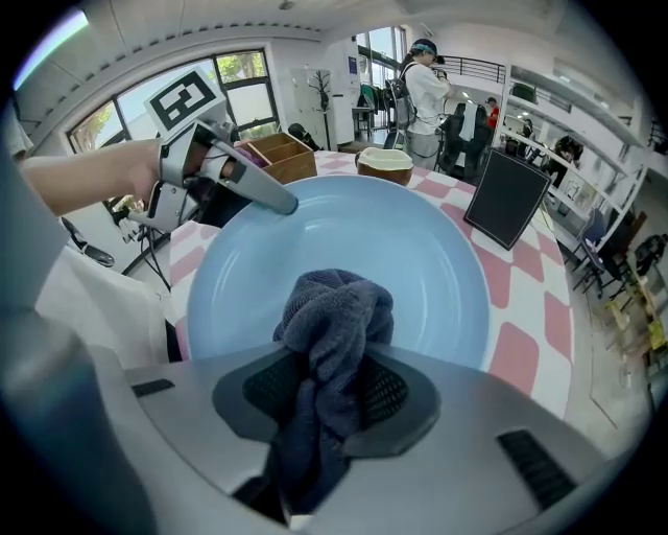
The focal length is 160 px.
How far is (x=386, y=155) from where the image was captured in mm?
257

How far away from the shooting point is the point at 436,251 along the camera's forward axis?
12.9 cm

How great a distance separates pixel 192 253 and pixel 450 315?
371mm

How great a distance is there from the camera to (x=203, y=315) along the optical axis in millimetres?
120

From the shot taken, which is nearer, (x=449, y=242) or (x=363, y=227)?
(x=449, y=242)

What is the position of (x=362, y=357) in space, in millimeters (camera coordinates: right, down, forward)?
(18, 56, 85)

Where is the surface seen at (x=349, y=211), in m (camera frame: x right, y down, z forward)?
(0.020, -0.058, 0.169)

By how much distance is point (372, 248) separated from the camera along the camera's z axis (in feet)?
0.521

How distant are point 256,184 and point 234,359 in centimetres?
13.9

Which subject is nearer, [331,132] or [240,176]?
[240,176]

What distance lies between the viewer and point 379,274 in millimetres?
149

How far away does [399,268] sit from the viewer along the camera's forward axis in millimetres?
147

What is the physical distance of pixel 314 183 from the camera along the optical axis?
0.167 metres

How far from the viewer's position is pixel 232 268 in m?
0.147

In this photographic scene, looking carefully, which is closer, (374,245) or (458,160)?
(374,245)

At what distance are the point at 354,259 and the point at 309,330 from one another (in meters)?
0.093

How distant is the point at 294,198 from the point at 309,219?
0.094 feet

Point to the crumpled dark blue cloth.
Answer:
(334, 308)
